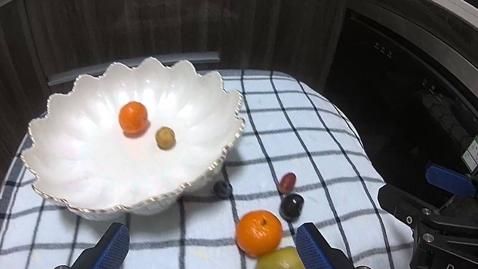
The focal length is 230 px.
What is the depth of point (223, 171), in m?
0.28
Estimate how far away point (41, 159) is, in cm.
22.3
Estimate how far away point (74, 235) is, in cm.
21.3
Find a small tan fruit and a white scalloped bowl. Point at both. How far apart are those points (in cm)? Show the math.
Small tan fruit: pixel (165, 137), depth ≈ 28.5 cm
White scalloped bowl: pixel (95, 170), depth ≈ 26.9 cm
Difference across the image ≈ 10.0 cm
Depth difference = 28.5 − 26.9 = 1.6 cm
Straight-line distance = √(difference across the image² + depth difference²) = √(10.0² + 1.6²) = 10.1 cm
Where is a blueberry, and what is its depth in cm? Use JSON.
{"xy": [223, 189], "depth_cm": 25.2}
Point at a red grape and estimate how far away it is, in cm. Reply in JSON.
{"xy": [287, 180], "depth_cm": 25.9}
